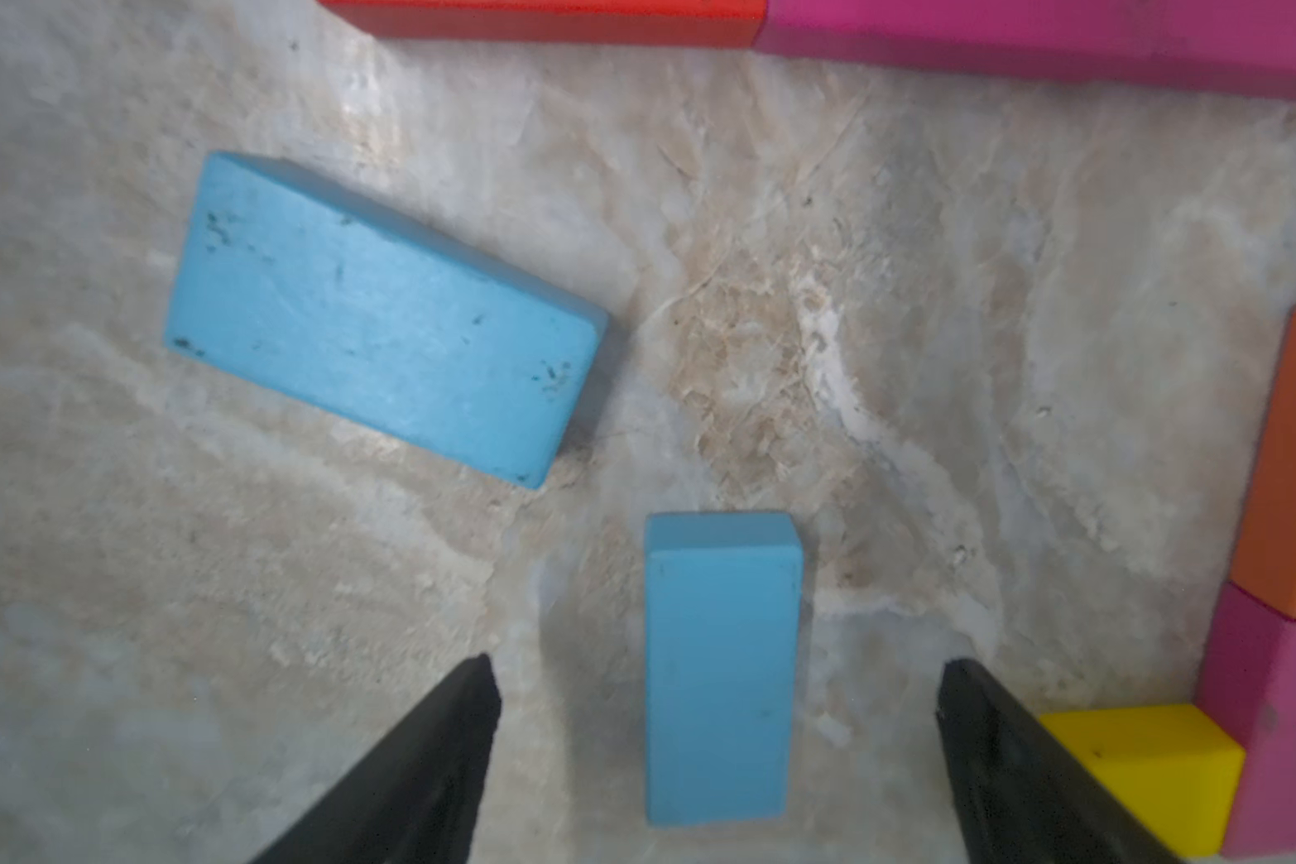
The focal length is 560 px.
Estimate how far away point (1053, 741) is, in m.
0.071
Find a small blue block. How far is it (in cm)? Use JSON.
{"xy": [721, 669], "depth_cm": 10.6}
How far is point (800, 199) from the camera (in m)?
0.099
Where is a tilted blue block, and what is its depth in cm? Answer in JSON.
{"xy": [381, 315], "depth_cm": 8.3}
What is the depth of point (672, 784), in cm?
11.2
